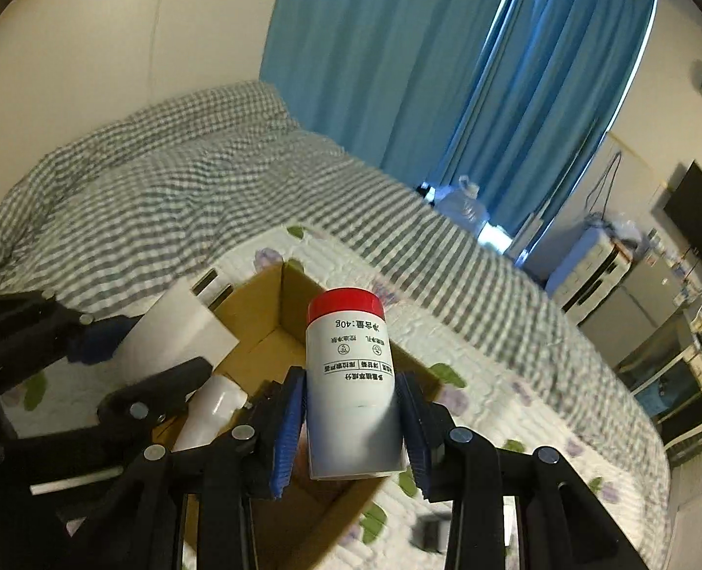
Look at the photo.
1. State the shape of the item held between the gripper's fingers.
It is roughly cylindrical.
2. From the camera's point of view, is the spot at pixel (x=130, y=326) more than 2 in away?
yes
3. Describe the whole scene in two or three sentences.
A black gripper holds up a labelled container above an open cardboard box resting on a floral quilted cloth. Behind it is a bed with a checkered cover, with blue curtains drawn across a window. More furniture and a dark screen can be seen along the right side of the room.
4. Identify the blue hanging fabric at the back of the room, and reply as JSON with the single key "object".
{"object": "curtains"}
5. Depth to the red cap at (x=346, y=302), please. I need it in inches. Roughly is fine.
5 in
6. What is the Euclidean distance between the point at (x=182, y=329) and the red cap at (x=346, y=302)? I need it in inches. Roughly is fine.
3 in
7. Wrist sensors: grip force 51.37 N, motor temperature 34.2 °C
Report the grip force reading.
51.37 N
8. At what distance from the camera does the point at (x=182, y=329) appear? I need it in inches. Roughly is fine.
5 in
